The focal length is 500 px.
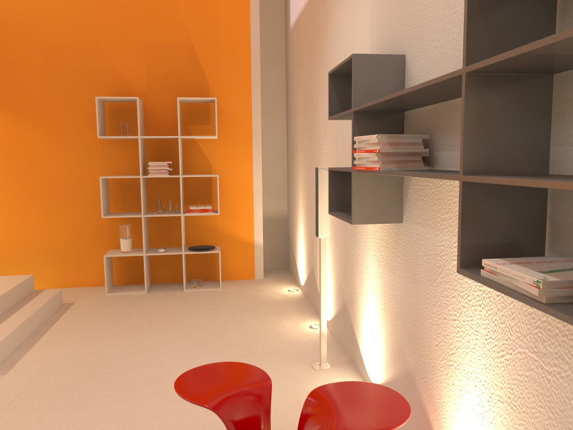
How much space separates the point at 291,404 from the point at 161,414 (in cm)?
71

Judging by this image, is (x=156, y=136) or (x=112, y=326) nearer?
(x=112, y=326)

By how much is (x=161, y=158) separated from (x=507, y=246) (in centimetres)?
457

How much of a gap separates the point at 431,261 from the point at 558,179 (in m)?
1.09

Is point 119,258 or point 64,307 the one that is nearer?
point 64,307

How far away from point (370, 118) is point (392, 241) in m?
0.64

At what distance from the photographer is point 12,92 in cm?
512

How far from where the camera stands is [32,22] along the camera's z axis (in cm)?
508

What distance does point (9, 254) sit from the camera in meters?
5.29

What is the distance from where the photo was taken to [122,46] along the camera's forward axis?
206 inches

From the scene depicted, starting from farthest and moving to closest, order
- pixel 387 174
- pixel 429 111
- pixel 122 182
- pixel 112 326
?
pixel 122 182, pixel 112 326, pixel 429 111, pixel 387 174

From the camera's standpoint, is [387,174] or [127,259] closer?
[387,174]

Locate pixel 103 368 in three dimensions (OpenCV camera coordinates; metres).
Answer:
(-1.22, 1.02, 3.30)

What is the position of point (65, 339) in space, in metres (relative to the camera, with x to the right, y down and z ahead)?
(-1.72, 0.96, 3.85)

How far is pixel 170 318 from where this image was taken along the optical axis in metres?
4.32

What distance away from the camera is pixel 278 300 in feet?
15.9

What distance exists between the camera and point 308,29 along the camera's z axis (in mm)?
4532

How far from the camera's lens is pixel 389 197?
237cm

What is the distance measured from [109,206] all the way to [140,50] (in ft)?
5.55

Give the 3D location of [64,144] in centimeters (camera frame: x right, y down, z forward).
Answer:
(-235, -75, 525)

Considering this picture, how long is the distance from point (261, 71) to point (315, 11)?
6.05ft

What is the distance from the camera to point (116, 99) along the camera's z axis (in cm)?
503

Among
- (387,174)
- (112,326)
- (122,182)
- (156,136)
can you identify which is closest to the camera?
(387,174)
